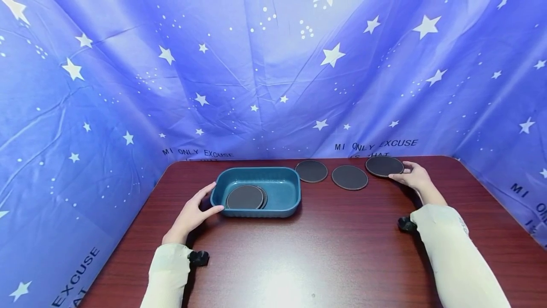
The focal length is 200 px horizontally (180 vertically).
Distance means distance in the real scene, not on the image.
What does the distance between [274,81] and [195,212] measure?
400 millimetres

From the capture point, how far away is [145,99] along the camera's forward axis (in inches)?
22.02

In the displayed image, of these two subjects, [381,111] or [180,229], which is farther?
[381,111]

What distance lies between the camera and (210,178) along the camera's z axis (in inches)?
27.07

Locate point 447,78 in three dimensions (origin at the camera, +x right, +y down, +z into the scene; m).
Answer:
(0.429, -0.203, 0.484)

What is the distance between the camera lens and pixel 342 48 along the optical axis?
0.407m

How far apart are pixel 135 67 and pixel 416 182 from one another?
0.764 metres

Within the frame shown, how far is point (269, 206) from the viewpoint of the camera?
1.827ft

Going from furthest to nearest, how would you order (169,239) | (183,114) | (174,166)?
(174,166) > (183,114) > (169,239)

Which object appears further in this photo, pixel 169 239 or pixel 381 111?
pixel 381 111

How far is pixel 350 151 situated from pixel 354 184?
0.135m

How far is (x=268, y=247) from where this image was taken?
488 mm

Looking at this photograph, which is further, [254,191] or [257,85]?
[254,191]

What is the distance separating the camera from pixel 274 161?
2.413 feet

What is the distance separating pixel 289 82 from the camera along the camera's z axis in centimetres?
46.1

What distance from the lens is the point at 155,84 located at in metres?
0.525

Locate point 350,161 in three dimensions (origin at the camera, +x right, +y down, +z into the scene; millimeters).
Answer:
(275, 26, 684)

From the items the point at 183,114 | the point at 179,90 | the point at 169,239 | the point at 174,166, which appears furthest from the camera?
the point at 174,166

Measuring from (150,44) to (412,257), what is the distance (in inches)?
31.59

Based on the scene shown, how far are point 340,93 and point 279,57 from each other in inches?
7.14

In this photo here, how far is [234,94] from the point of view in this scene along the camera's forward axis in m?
0.499

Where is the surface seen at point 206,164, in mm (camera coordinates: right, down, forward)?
(-243, 45, 755)

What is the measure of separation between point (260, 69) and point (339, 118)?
28.4 cm
